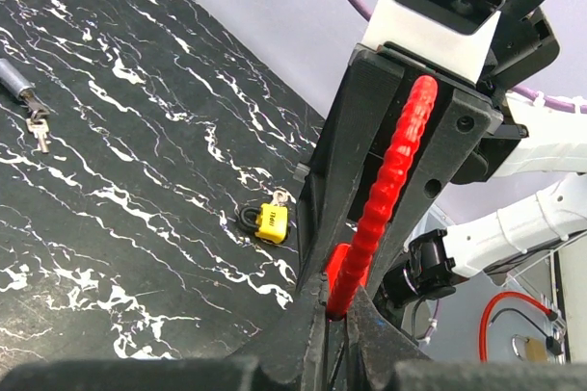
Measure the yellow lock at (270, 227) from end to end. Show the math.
True size: about 4.8 cm
Endpoints: (269, 240), (274, 205)
Size in pixels = sqrt((274 - 269)^2 + (240 - 205)^2) = 35 px
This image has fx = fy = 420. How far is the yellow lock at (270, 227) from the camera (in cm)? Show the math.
Depth = focal length * true size / size in pixels = 420 * 4.8 / 35 = 57.6 cm
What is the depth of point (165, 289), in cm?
45.3
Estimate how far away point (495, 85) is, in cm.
25.1
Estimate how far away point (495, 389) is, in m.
0.032
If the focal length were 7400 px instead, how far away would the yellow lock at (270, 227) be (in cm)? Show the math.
Depth = focal length * true size / size in pixels = 7400 * 4.8 / 35 = 1014.9 cm
